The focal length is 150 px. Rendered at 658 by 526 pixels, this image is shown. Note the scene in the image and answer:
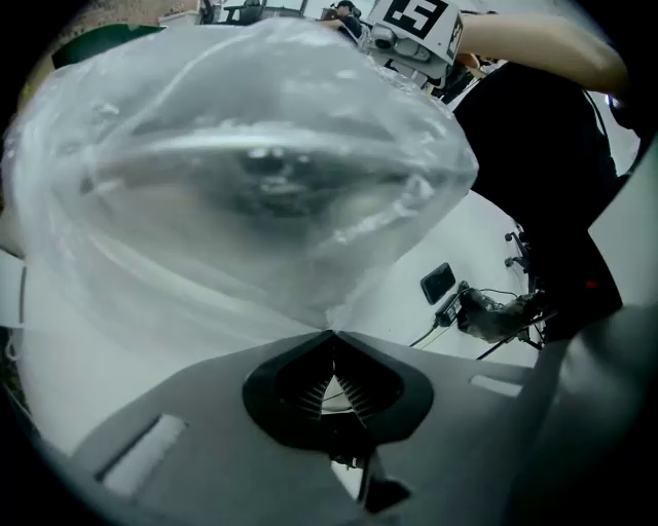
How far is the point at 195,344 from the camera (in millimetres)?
204

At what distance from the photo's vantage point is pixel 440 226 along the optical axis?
0.48 m

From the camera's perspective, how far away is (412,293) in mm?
380

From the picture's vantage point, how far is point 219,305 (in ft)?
0.76

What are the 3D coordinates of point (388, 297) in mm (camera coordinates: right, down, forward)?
(141, 99, 363)

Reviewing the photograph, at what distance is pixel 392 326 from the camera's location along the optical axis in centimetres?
34.5

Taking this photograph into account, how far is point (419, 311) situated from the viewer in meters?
0.37

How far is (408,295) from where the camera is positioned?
14.80 inches

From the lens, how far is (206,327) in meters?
0.22

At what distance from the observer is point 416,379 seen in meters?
0.05
